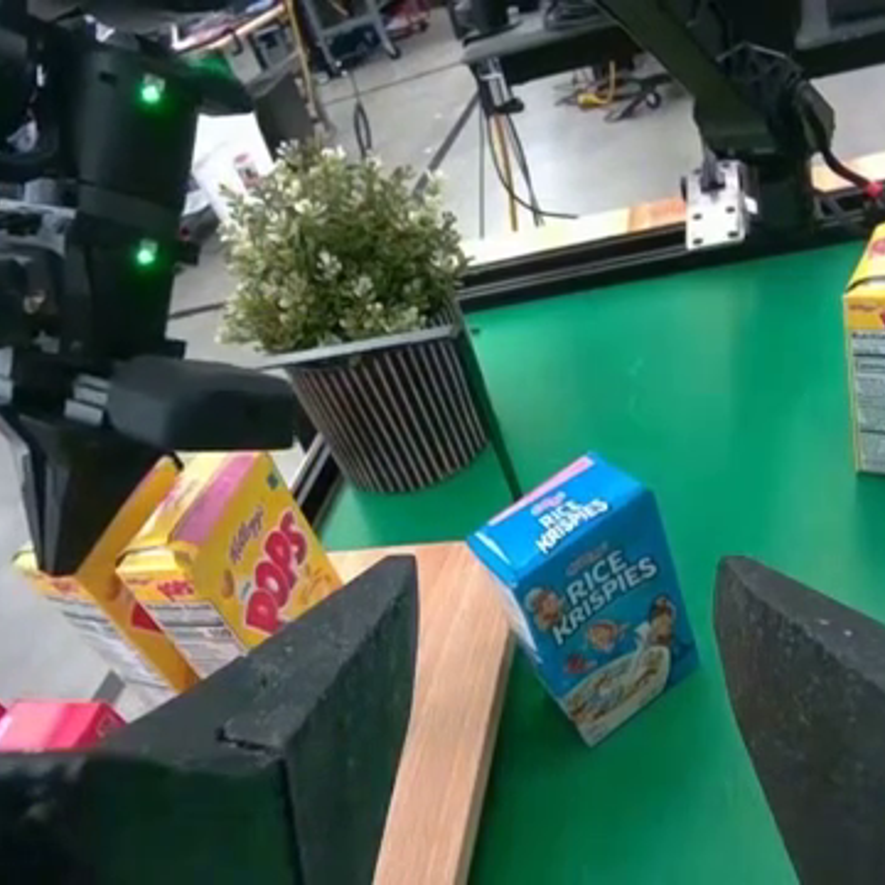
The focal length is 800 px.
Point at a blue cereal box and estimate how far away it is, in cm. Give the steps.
Pixel: (574, 551)
Edges: (519, 642), (667, 553)
Size in pixels = √((667 − 519)² + (642 − 553)²) = 173 px
True size ≈ 7.5 cm
Distance from the camera = focal length × true size / size in pixels = 800 × 7.5 / 173 = 34.7 cm
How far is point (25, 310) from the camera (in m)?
0.268
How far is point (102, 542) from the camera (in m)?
0.349
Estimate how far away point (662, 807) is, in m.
0.347
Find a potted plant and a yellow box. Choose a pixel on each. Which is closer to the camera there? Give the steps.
Potted plant: at (350, 259), depth ≈ 49.1 cm
Yellow box: at (224, 566), depth ≈ 33.1 cm
Depths: 33.1 < 49.1
Closer: yellow box
